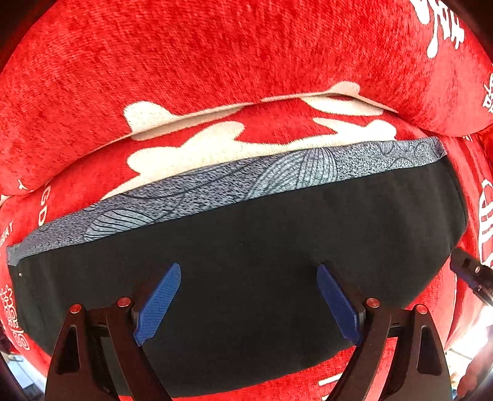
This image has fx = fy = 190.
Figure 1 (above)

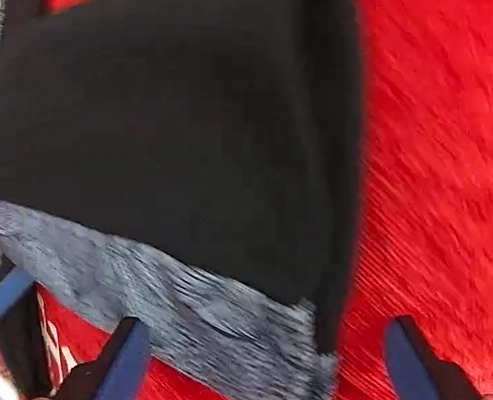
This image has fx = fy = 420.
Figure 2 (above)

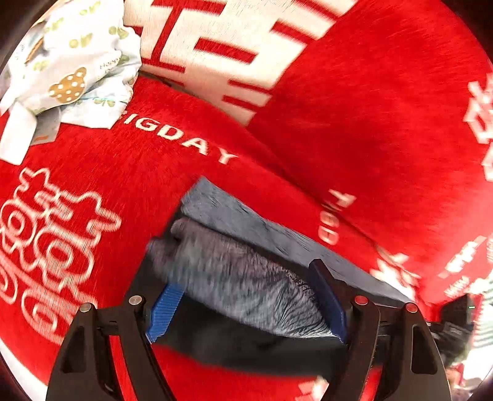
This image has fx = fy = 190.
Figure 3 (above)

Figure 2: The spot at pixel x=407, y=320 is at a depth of 10.1 centimetres.
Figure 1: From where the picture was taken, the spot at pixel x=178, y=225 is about 14.8 centimetres away.
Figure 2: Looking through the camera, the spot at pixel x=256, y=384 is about 13.8 centimetres away.
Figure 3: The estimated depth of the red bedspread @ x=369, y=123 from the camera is 15.4 centimetres.
